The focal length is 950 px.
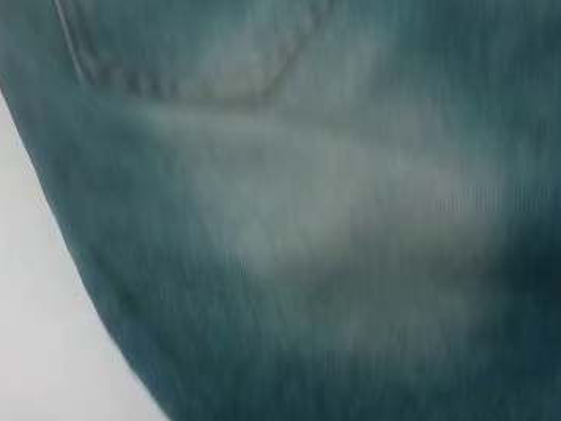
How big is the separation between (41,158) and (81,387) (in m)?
0.082

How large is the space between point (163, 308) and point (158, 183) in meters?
0.043

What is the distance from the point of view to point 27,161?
0.323 meters

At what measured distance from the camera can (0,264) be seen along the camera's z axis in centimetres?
30.4

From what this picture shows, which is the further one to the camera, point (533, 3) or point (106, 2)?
point (106, 2)

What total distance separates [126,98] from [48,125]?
0.094ft

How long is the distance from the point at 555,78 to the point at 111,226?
5.24 inches

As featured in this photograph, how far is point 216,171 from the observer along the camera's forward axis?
284 millimetres

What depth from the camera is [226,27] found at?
0.319 m

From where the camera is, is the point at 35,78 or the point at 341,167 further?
the point at 35,78

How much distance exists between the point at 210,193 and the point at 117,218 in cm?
3.0

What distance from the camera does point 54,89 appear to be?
32.7 cm

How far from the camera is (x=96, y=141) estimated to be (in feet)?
1.011

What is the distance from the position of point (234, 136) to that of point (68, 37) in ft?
0.279

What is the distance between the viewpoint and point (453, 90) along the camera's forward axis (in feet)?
0.904

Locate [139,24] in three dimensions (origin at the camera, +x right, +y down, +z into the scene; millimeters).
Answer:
(-48, -63, 331)

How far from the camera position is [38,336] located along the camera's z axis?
11.24 inches

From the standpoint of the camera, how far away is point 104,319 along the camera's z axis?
10.69 inches

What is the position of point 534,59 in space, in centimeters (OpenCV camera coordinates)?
(7.0, -4.1, 27.0)

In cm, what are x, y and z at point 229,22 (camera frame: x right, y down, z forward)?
(-1.7, -6.1, 31.9)
